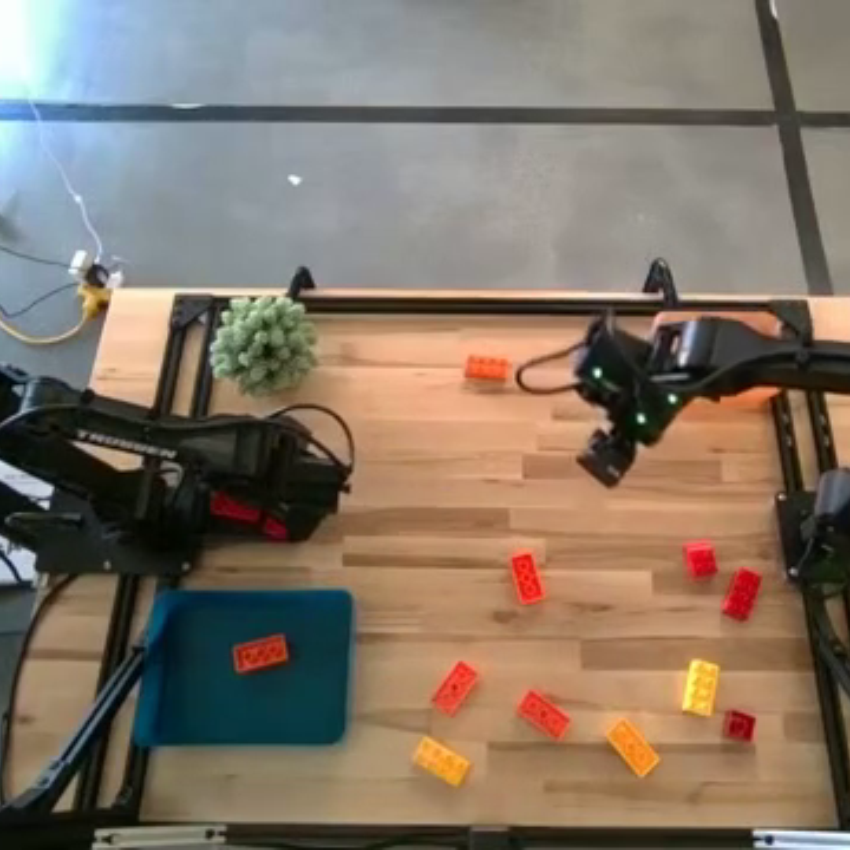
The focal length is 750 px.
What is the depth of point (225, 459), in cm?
74.9
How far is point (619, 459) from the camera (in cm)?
86.2
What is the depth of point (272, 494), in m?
0.79
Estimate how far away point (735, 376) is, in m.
0.72
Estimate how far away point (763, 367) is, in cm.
71.0
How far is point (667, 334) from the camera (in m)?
0.79
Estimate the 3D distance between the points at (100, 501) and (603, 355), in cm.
59.1
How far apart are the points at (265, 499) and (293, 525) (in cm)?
14.7
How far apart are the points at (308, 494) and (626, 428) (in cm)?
37.3
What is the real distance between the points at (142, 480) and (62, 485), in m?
0.10
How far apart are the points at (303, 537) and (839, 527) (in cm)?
65.6
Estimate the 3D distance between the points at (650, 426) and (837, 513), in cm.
25.4
